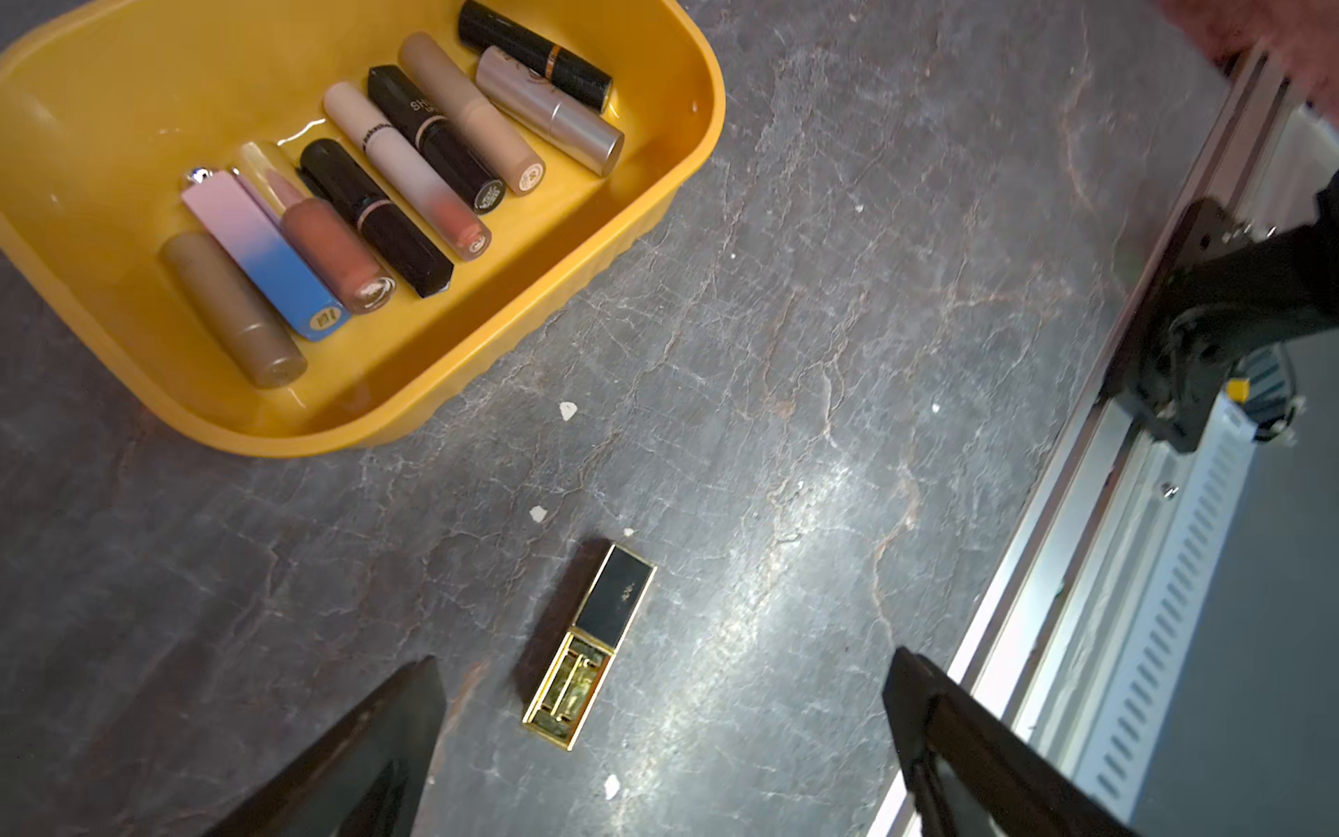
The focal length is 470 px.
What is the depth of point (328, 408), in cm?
20.6
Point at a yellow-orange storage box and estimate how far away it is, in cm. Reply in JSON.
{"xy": [507, 326], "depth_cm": 16.8}
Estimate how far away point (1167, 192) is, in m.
0.373
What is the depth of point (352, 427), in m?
0.150
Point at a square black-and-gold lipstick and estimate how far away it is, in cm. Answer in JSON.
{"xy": [590, 644], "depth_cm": 19.6}
